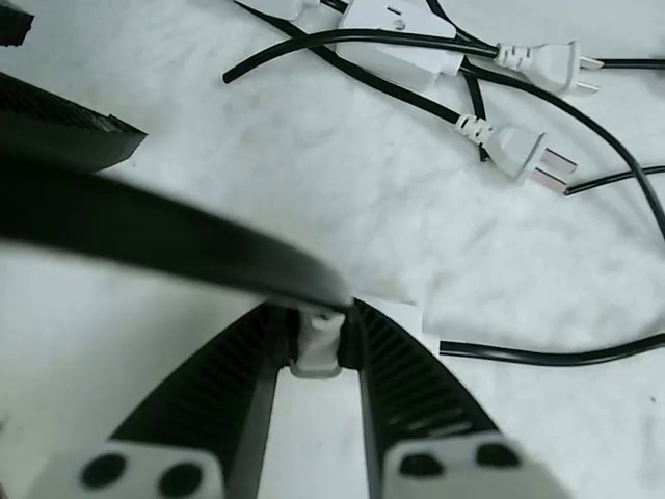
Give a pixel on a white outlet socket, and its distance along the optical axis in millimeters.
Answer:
(398,51), 221 millimeters

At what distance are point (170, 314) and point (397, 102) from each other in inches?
5.58

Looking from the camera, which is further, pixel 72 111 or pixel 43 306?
pixel 43 306

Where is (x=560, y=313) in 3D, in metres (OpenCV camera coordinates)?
(0.095, 0.028, 0.192)

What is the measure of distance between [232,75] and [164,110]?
0.036 m

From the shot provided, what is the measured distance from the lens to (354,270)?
197mm

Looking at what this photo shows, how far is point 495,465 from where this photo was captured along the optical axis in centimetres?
7.4

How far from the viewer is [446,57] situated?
22.2cm

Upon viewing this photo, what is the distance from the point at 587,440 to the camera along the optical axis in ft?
0.576

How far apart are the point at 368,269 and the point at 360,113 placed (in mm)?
78

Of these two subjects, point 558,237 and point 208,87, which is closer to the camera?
point 558,237

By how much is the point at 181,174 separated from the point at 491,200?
13.9 centimetres

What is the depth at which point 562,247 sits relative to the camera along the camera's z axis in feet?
0.662

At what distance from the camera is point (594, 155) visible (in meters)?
0.218

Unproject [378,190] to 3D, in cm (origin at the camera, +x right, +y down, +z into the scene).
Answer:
(2.3, -2.4, 21.1)

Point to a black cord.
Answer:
[157,234]

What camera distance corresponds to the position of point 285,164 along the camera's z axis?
21.5 centimetres

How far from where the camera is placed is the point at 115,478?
0.070 meters

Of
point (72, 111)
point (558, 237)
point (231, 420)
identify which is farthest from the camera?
point (558, 237)
